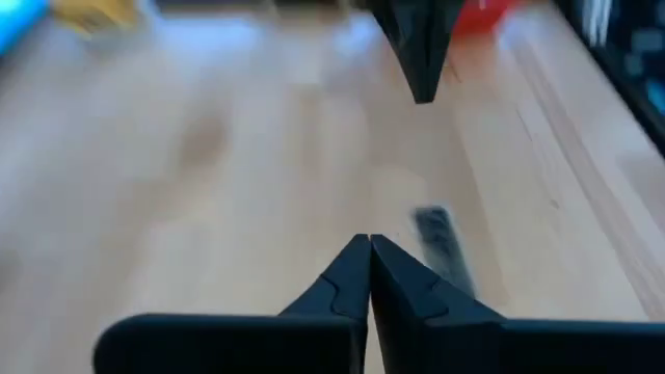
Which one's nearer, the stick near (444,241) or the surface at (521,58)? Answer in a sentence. Pretty sure it's the stick near (444,241).
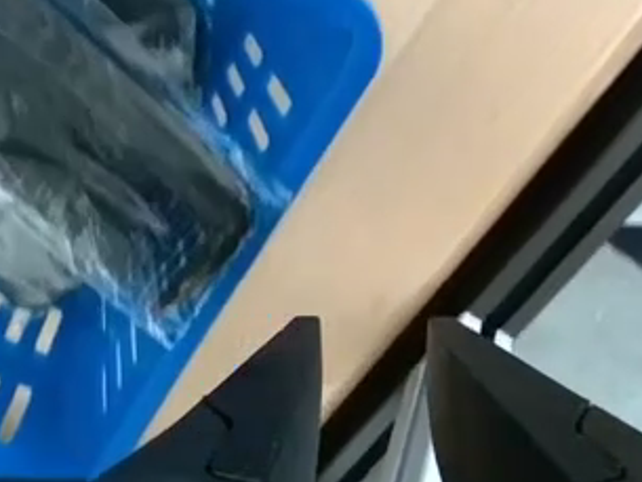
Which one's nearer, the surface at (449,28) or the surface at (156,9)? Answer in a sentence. Pretty sure it's the surface at (156,9).
